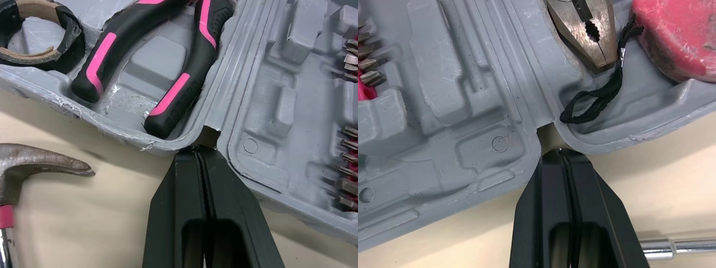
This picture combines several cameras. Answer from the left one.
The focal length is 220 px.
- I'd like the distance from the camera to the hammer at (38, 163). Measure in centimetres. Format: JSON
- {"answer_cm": 9.0}
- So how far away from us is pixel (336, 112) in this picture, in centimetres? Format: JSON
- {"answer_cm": 11.9}
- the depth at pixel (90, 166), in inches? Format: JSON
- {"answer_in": 3.9}
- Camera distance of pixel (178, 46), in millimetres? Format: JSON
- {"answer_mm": 117}
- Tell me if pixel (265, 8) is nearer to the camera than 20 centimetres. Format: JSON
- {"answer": true}
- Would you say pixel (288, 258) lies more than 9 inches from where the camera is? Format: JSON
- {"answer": false}
